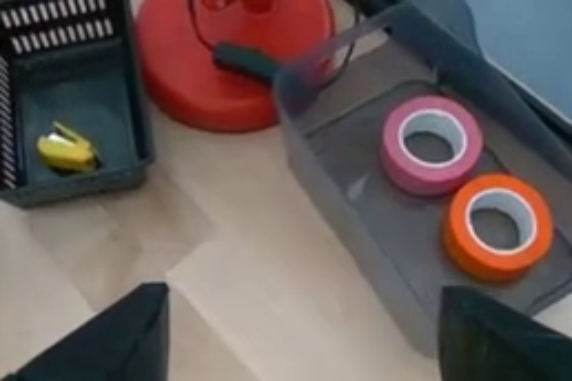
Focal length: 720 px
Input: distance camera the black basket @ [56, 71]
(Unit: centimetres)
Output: About 53.9 centimetres
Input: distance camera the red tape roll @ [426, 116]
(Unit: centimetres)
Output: About 47.2 centimetres
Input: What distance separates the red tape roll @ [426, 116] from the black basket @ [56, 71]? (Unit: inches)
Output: About 10.7 inches
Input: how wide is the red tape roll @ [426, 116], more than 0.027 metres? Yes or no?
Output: Yes
